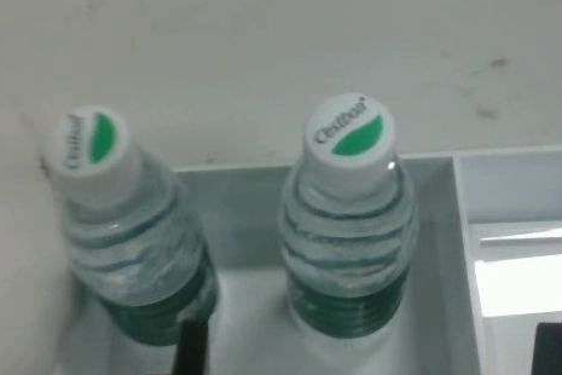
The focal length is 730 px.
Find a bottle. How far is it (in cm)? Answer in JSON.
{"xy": [134, 243], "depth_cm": 28.8}
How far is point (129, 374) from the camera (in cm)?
41.1
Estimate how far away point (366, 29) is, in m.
0.51
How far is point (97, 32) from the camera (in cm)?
53.4
